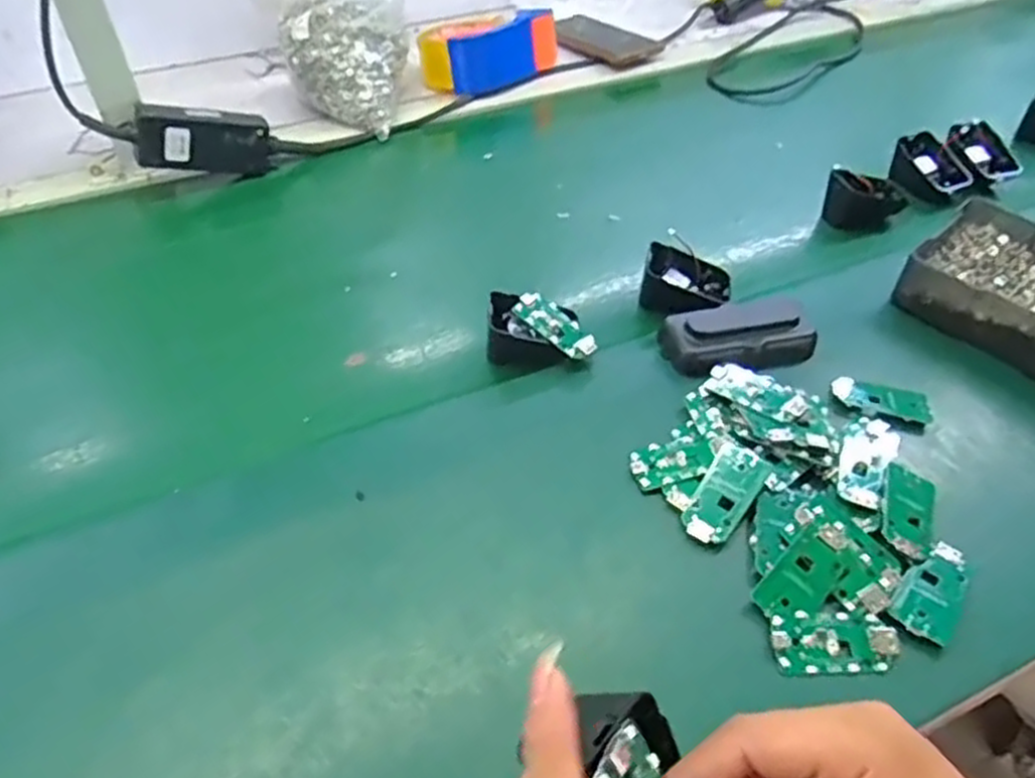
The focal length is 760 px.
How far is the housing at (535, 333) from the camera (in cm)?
54.3
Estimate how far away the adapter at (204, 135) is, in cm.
71.1
